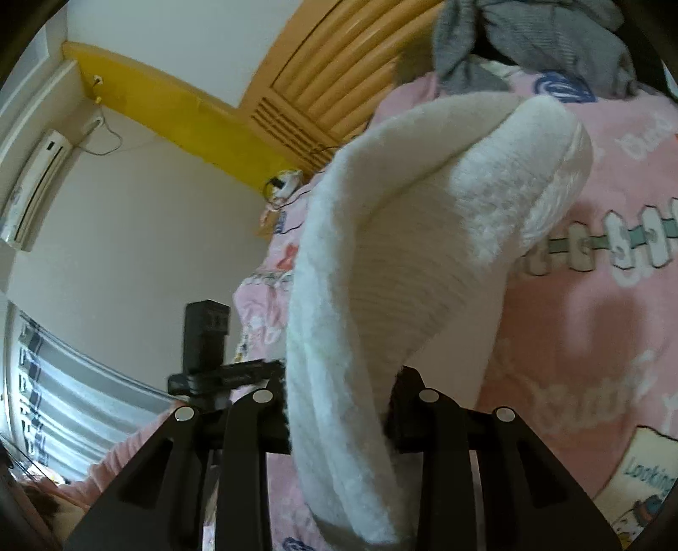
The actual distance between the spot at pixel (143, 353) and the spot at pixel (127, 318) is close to 0.24 m.
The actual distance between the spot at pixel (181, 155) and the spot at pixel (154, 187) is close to 0.30 m.
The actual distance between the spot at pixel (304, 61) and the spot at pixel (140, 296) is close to 1.51 m.
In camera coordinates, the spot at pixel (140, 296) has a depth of 1.25 m.
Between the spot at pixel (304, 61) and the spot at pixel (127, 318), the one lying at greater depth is the spot at pixel (127, 318).
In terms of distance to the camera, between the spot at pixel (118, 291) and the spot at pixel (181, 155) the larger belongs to the spot at pixel (181, 155).
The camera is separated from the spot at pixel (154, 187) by 1.29 m.
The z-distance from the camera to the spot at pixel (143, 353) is 1.24 m.
